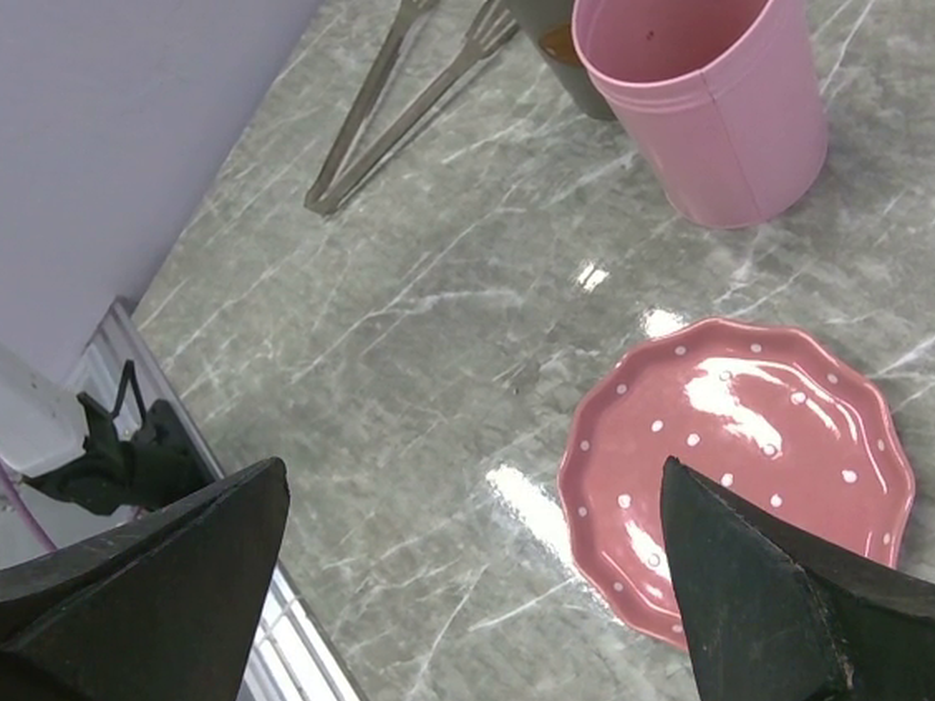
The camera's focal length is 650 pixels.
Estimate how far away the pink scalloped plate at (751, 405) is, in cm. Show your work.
True span ≈ 19.2 cm
Edges: (571, 531), (888, 408)
Span in pixels = √((888 − 571)² + (531 − 408)²) = 340 px
Distance from the camera = focal length × true span / span in pixels = 650 × 19.2 / 340 = 36.7 cm
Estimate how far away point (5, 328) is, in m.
0.76
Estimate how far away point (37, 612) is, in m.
0.07
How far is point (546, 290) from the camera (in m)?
0.49
